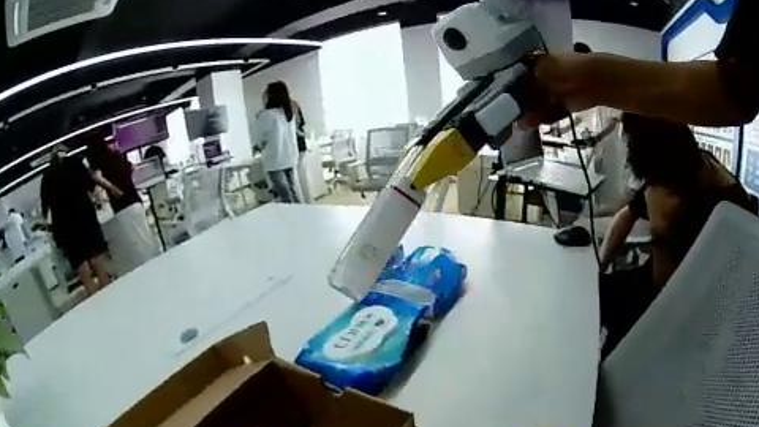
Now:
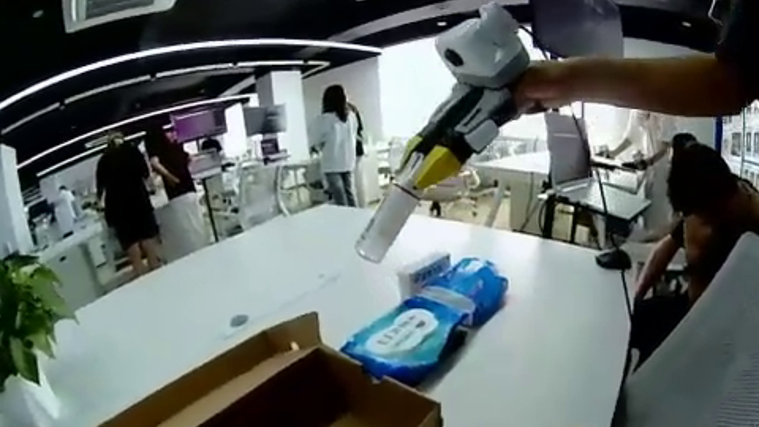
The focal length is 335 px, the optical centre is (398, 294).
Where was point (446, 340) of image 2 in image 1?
[409, 337]
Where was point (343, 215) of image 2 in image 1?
[291, 213]
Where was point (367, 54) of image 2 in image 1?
[307, 48]
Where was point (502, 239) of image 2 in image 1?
[453, 224]
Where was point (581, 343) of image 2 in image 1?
[549, 327]
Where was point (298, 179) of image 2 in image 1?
[242, 180]
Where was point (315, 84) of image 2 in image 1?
[256, 82]
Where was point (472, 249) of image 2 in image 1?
[423, 237]
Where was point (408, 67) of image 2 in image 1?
[351, 58]
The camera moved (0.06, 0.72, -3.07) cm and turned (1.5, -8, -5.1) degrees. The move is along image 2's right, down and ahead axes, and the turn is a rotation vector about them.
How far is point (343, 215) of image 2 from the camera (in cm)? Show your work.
Match in image 1: (291, 213)
Lens distortion: small
Corrected for the turn = (291, 213) rotated by (-1.5, 8, 5.1) degrees = (348, 218)
Disparity in x = 348 - 343 = 5 px, too small to triangulate
Depth ≈ 116.4 cm
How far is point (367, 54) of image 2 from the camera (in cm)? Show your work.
Match in image 1: (307, 48)
Lens distortion: too large to triangulate
Depth ≈ 510.7 cm
